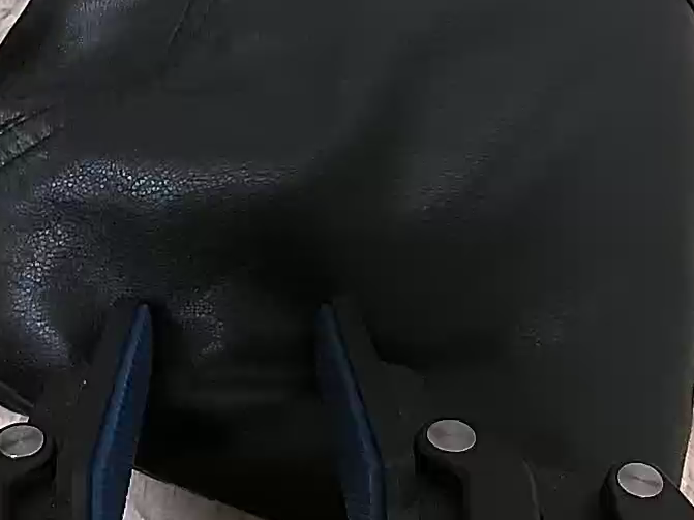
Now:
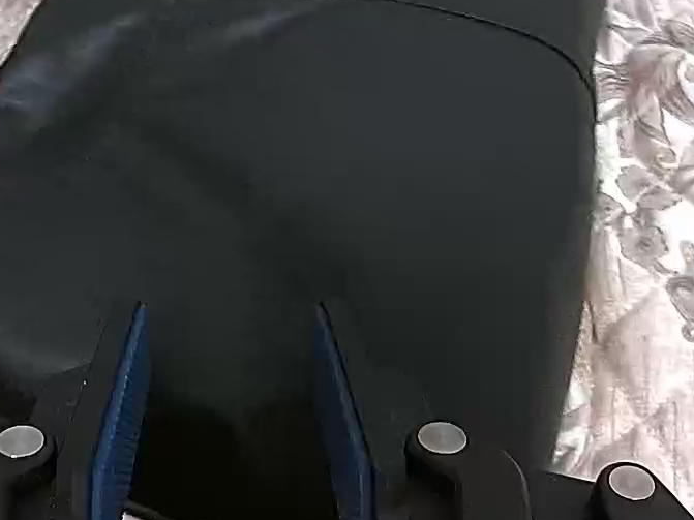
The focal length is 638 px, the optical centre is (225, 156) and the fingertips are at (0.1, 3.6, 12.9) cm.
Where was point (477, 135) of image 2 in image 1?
[580, 55]
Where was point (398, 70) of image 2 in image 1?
out of view
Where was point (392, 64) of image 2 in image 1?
out of view
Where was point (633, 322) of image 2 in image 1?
out of view
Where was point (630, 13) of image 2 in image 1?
out of view
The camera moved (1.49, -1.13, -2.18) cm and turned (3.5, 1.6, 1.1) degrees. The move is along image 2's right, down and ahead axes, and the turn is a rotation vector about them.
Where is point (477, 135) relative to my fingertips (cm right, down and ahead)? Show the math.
Match in image 1: (580, 55)
Lens distortion: too large to triangulate
Depth: about 16.2 cm
Right of the camera: about 6.8 cm
Down from the camera: about -0.6 cm
From the fingertips = (right, down, depth) - fingertips = (6.8, -0.6, 16.2) - (0.1, 3.6, 12.9) = (6.7, -4.2, 3.3) cm
Would closing now pinch that exact spot? no
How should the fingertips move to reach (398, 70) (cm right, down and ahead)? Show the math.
Match in image 1: out of view, so can't triangulate
Depth: about 18.0 cm
Right of the camera = (x - centre x) * depth / focal length = (398 - 225) * 18.0 / 638 = 4.9 cm
Down from the camera = (y - centre y) * depth / focal length = (70 - 156) * 18.0 / 638 = -2.4 cm
From the fingertips = (right, down, depth) - fingertips = (4.9, -2.4, 18.0) - (0.1, 3.6, 12.9) = (4.8, -6.0, 5.1) cm
Would closing now pinch that exact spot? no
